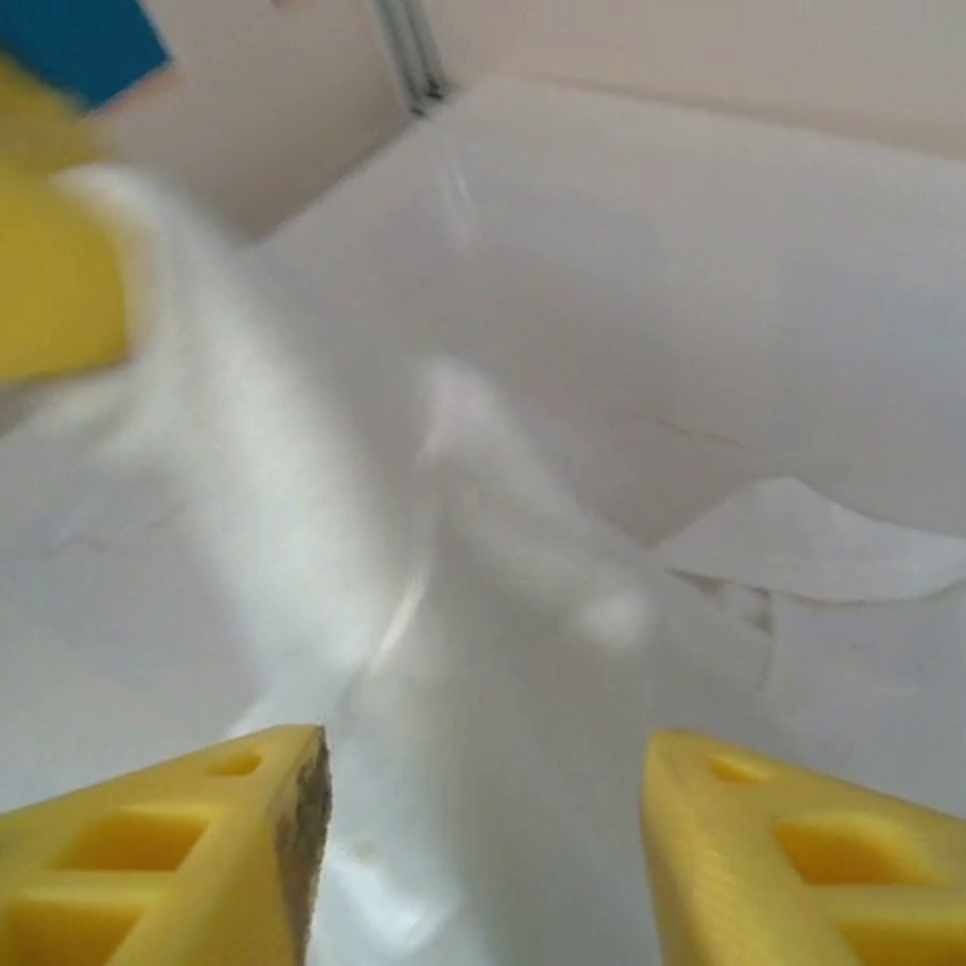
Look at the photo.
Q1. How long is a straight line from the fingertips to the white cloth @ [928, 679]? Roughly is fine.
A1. 30 centimetres

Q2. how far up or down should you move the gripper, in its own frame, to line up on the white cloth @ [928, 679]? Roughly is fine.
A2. 15 centimetres down

